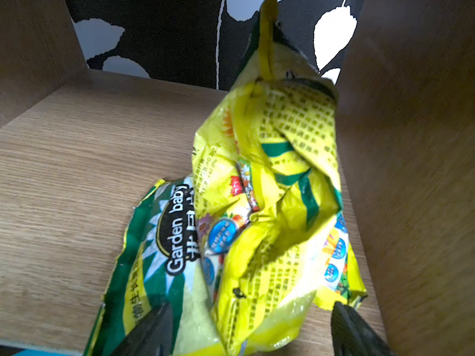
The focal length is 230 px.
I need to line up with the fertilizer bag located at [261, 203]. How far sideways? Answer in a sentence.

Relative to the jaws, the side-to-side position of the fertilizer bag located at [261, 203] is 0.004 metres to the right.

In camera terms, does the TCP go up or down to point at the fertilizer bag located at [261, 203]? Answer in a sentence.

In image space, the end effector points at the fertilizer bag located at [261, 203] after moving up.

